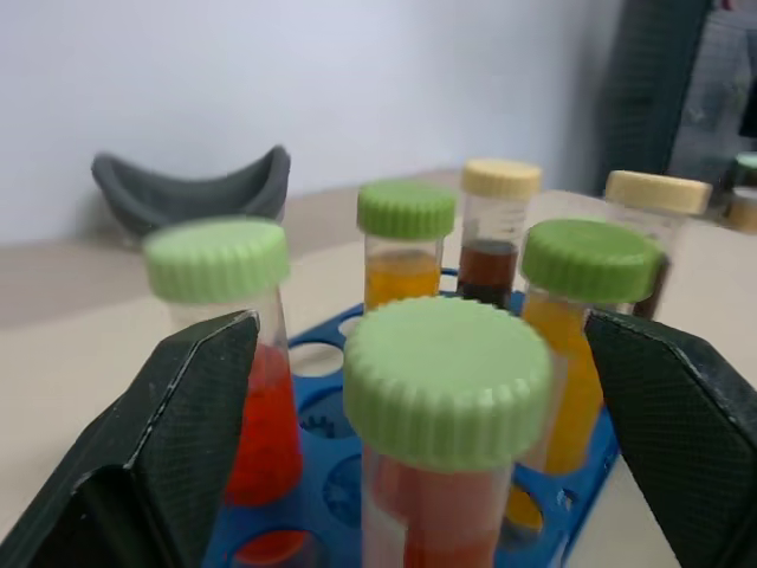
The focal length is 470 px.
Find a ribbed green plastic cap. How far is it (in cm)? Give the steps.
Position in the image: (447, 375)
Opposite edges: (345, 380), (550, 388)
Size in the image = √((550 - 345)² + (388 - 380)²) = 205 px
True size ≈ 3.3 cm
Distance = focal length · true size / size in the image = 470 · 3.3 / 205 = 7.6 cm
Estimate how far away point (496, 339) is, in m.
0.085
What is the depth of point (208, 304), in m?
0.122
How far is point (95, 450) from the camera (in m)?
0.057
